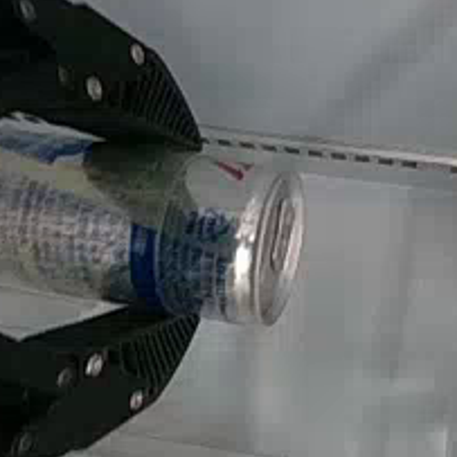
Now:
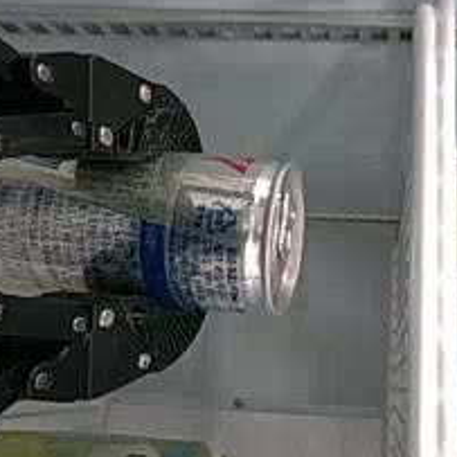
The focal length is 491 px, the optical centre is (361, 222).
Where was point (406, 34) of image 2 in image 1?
out of view
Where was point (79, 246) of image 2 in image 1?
moved
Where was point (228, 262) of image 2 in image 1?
moved
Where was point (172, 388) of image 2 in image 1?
[179, 432]
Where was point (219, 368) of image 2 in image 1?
[259, 406]
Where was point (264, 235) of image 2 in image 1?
moved
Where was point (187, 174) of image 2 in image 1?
moved
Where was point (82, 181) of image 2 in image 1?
moved
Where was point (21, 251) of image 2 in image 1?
moved
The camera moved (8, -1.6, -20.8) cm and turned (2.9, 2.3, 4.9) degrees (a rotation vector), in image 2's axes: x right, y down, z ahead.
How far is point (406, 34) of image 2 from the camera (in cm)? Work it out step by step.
In image 1: out of view, so can't triangulate
Estimated depth ≈ 23.2 cm
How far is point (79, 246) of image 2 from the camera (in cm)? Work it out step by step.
In image 1: it moved, so can't triangulate
Estimated depth ≈ 14.6 cm
